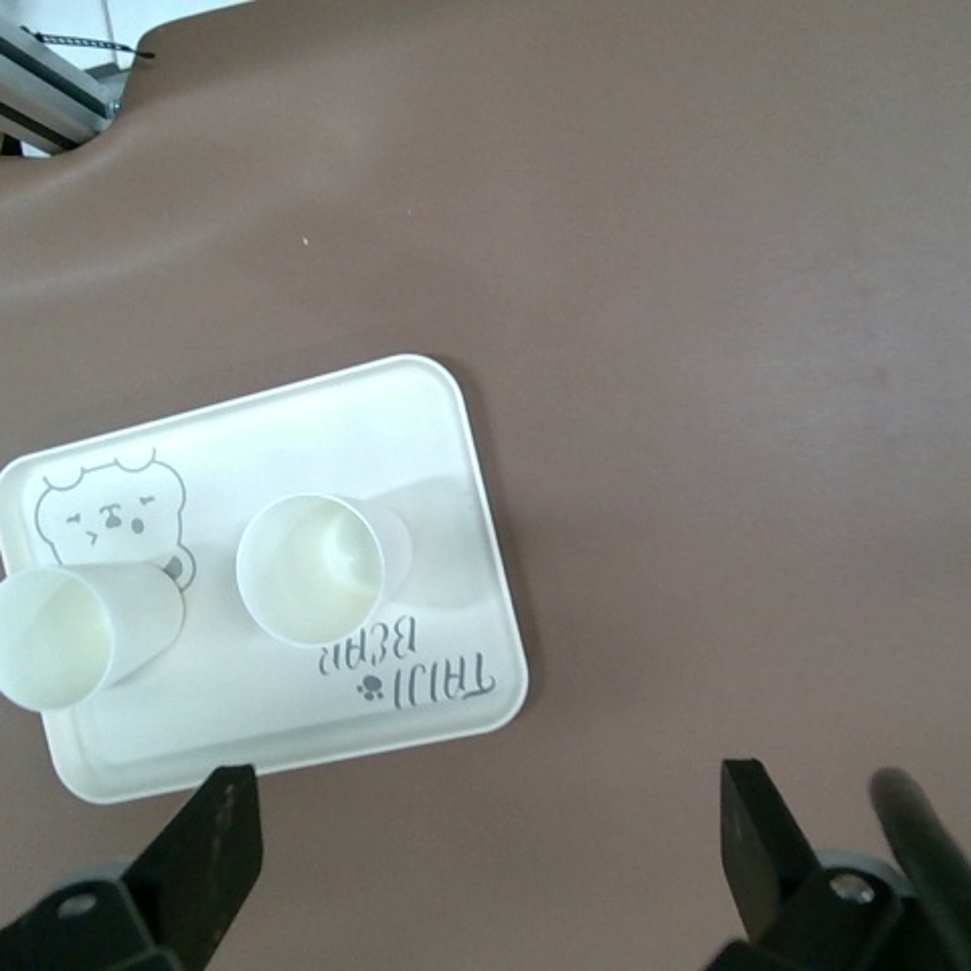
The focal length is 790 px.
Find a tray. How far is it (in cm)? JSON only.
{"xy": [164, 494], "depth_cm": 47.8}
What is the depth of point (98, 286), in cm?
47.9
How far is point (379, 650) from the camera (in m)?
0.463
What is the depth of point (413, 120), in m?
0.448
